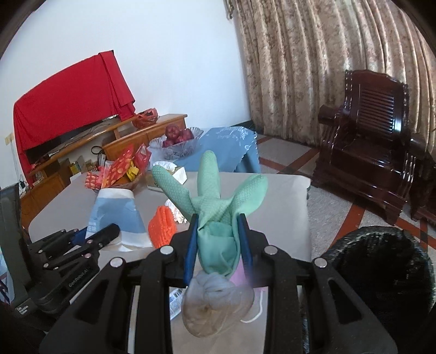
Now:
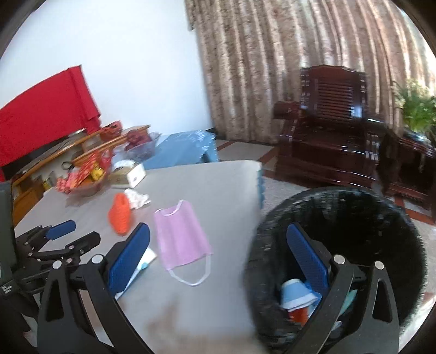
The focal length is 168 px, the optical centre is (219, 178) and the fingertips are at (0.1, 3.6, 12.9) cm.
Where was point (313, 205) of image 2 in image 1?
[362, 244]
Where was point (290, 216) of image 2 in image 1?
[341, 256]
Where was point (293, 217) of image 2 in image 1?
[343, 256]
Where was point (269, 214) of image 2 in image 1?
[325, 254]
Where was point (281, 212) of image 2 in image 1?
[336, 254]
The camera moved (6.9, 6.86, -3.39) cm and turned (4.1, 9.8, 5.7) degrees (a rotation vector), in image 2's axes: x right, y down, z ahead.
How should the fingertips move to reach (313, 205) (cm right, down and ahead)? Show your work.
Same point in image 1: (362, 244)
Lens distortion: too large to triangulate
Depth by eye ≈ 29.3 cm
Right of the camera ≈ 18.8 cm
Down from the camera ≈ 5.3 cm
Offset = (right, down, depth) - fingertips = (18.8, 5.3, 29.3) - (0.1, 3.6, 12.9) = (18.7, 1.7, 16.4) cm
Between the fingers? no
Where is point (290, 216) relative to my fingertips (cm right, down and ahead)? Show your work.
Same point in image 1: (341, 256)
Lens distortion: too large to triangulate
Depth by eye ≈ 28.1 cm
Right of the camera ≈ 13.1 cm
Down from the camera ≈ 7.0 cm
Offset = (right, down, depth) - fingertips = (13.1, 7.0, 28.1) - (0.1, 3.6, 12.9) = (13.0, 3.4, 15.2) cm
Between the fingers? no
